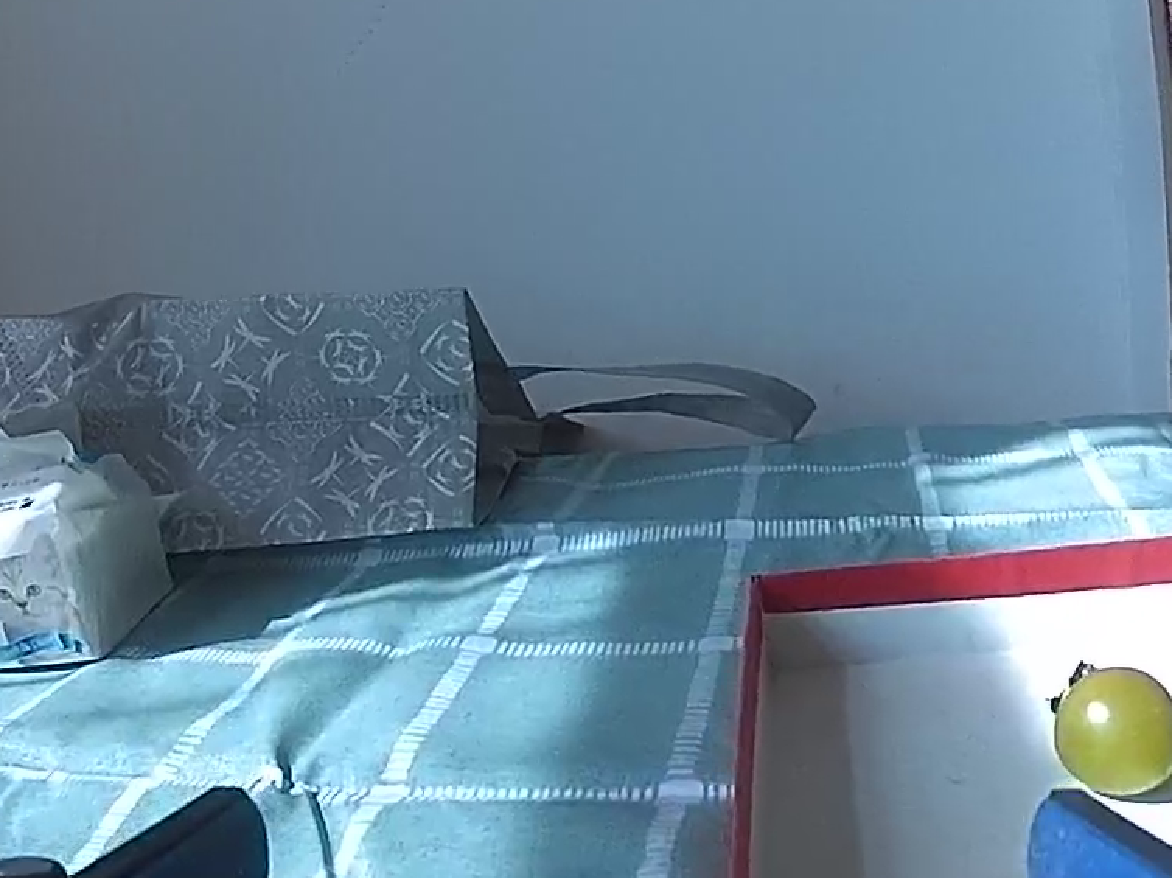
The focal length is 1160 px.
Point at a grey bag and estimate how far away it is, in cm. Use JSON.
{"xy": [277, 417], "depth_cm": 55.8}
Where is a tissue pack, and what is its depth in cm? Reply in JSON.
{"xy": [44, 571], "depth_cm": 44.4}
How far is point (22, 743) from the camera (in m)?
0.387
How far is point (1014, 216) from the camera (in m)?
0.740
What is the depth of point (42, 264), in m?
0.870
